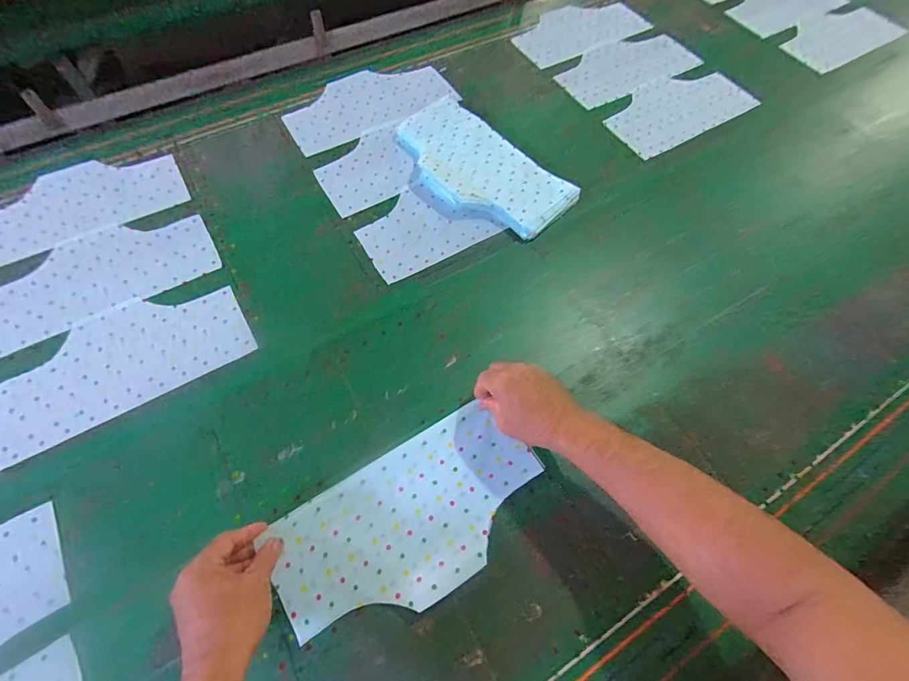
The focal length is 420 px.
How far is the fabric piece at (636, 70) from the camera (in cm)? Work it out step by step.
Opposite edges: (565, 90), (680, 44)
Physical size ~ 26.7 cm
Size in pixels = sqrt((680 - 565)**2 + (90 - 44)**2) = 124 px
Distance from the camera = focal length * physical size / size in pixels = 420 * 26.7 / 124 = 90.4 cm
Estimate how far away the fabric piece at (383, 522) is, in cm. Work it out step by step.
Opposite edges: (282, 606), (534, 452)
Physical size ~ 34.8 cm
Size in pixels = sqrt((534 - 282)**2 + (606 - 452)**2) = 295 px
Distance from the camera = focal length * physical size / size in pixels = 420 * 34.8 / 295 = 49.5 cm
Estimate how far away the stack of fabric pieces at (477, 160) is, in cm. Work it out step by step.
Opposite edges: (402, 121), (548, 226)
Physical size ~ 31.6 cm
Size in pixels = sqrt((548 - 402)**2 + (226 - 121)**2) = 180 px
Distance from the camera = focal length * physical size / size in pixels = 420 * 31.6 / 180 = 73.7 cm
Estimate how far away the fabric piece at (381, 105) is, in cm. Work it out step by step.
Opposite edges: (289, 133), (441, 75)
Physical size ~ 31.9 cm
Size in pixels = sqrt((441 - 289)**2 + (133 - 75)**2) = 163 px
Distance from the camera = focal length * physical size / size in pixels = 420 * 31.9 / 163 = 82.2 cm
